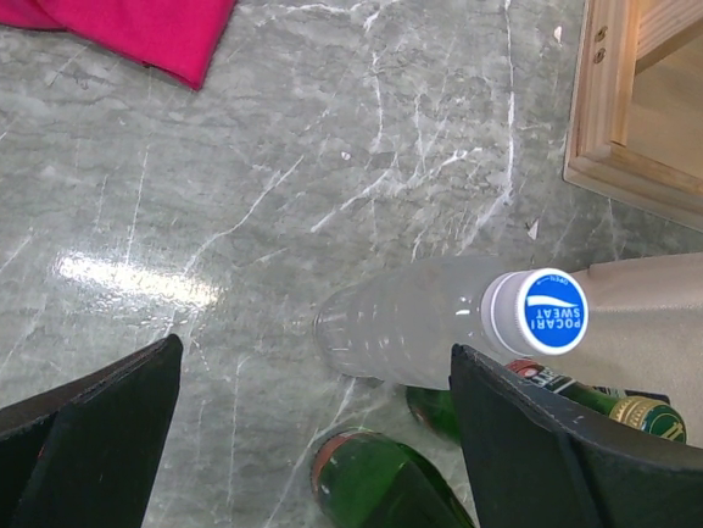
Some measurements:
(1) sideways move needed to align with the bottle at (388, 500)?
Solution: 0.033 m to the right
